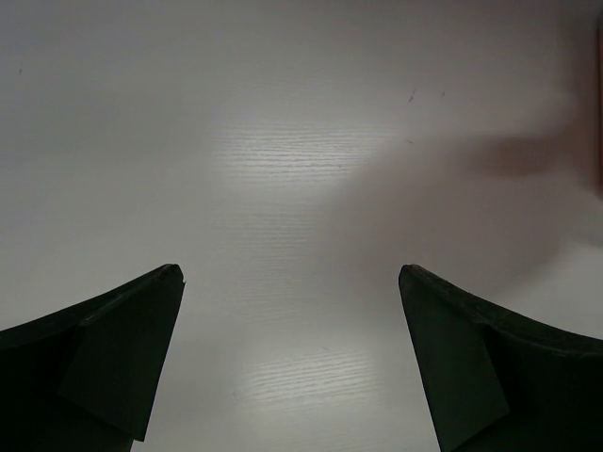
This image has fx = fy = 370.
Measured from the camera, the farther of the table located at [284, 141] and the spot at [111, 359] is the table located at [284, 141].
Measured from the camera, the farther of the spot at [403, 364] and the spot at [203, 375] is the spot at [403, 364].
Measured from the camera, the farther of the spot at [563, 401] and the spot at [346, 277] is the spot at [346, 277].
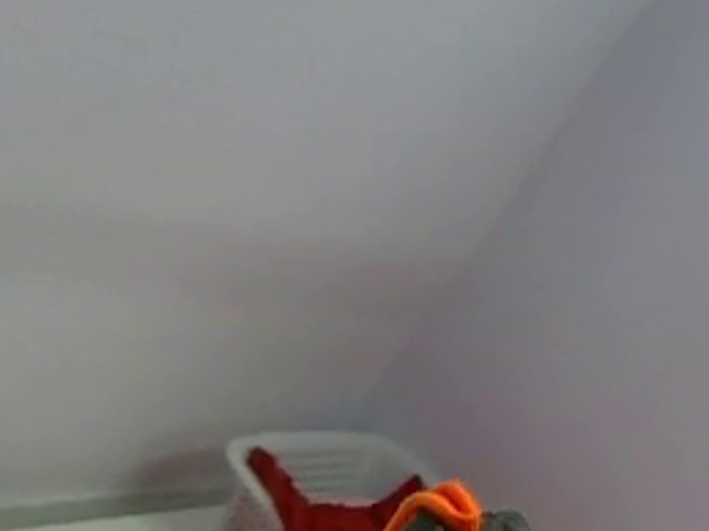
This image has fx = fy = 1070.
Measured from the camera, the farther of the orange cloth located at [453, 518] and the spot at [469, 269] is the spot at [469, 269].
Measured from the camera, the farther of the spot at [288, 45] and the spot at [113, 392] is the spot at [113, 392].
